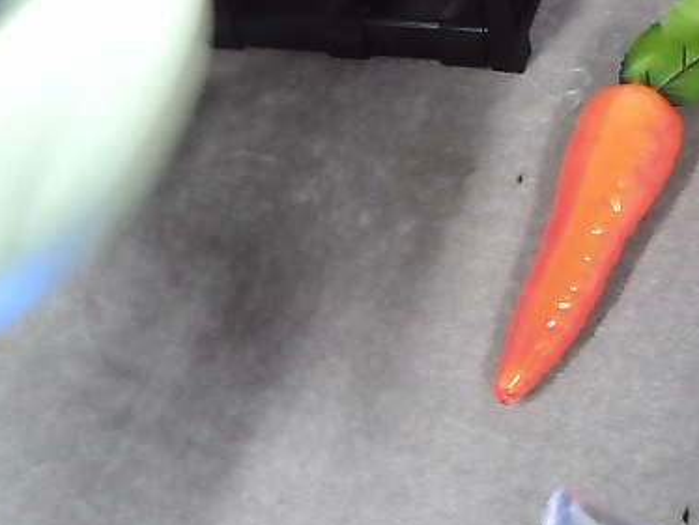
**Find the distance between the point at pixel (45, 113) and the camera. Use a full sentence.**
The point at pixel (45, 113) is at a depth of 35.5 centimeters.

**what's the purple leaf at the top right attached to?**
It's green, not purple, and it's on the carrot.

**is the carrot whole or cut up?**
The carrot is whole.

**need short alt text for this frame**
A shiny orange toy-like carrot lies on a grey surface, with a blurry pale object at left and a black plastic item at the top.

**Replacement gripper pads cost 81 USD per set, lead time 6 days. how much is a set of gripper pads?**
81 USD

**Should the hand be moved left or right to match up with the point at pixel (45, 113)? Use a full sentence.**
Relative to the gripper, the point at pixel (45, 113) is on the left.

